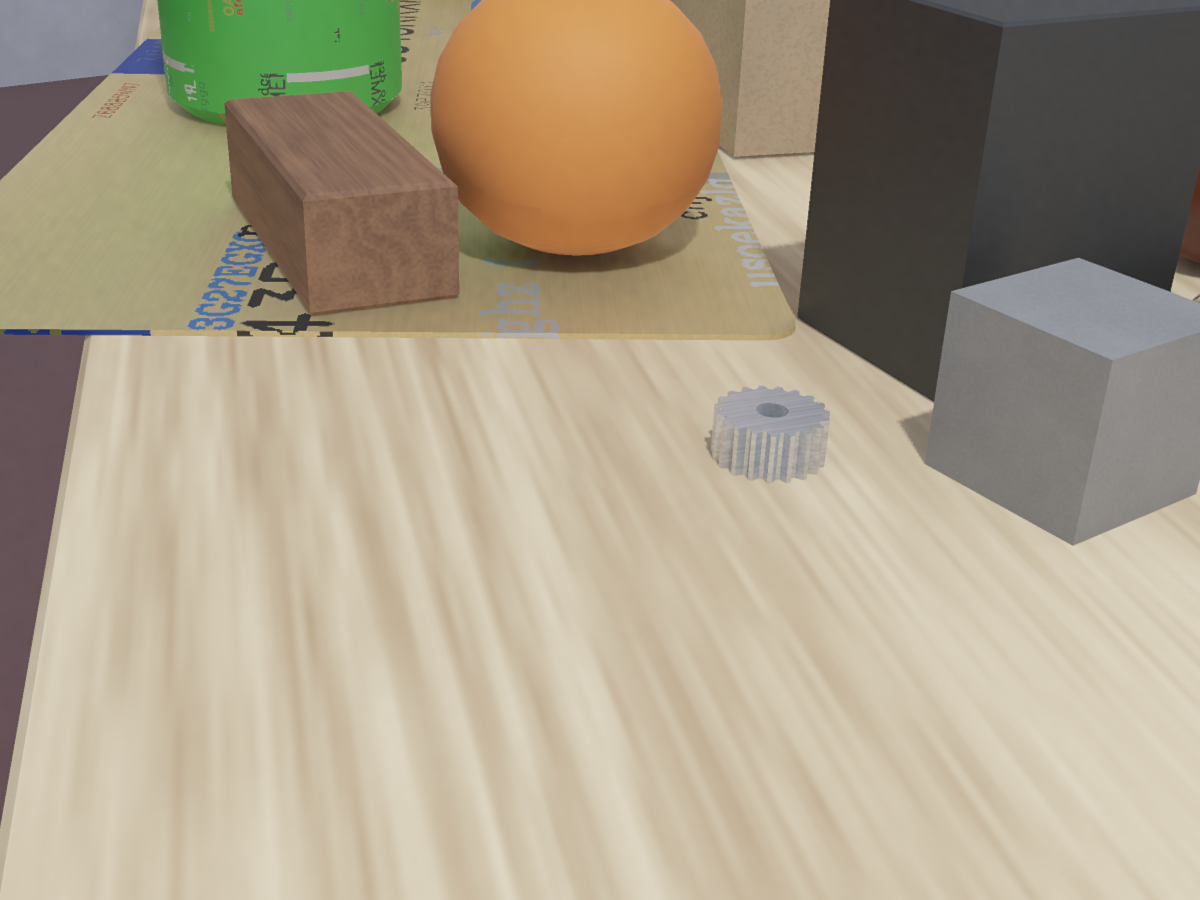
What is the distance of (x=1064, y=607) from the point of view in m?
0.26

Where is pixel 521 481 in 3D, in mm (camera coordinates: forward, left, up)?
(298, 16, -6)

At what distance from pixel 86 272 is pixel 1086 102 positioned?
0.26 metres

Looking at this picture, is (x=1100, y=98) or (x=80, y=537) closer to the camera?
(x=80, y=537)

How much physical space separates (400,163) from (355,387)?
7.5 centimetres

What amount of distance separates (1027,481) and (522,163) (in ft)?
0.52

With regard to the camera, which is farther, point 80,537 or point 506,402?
point 506,402

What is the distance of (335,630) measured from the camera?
24.9 cm

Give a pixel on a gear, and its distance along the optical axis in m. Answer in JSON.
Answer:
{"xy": [770, 434], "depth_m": 0.296}

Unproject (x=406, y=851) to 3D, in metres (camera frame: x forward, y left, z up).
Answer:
(0.202, 0.027, -0.056)

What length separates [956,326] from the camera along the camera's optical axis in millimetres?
293

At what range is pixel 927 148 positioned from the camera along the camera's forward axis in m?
0.32

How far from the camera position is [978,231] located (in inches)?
12.43

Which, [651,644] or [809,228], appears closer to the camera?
[651,644]

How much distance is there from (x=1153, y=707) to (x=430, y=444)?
0.502 feet

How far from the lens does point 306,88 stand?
1.674 feet

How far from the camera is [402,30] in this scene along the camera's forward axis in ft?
2.22

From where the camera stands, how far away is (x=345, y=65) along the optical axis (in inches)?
20.24
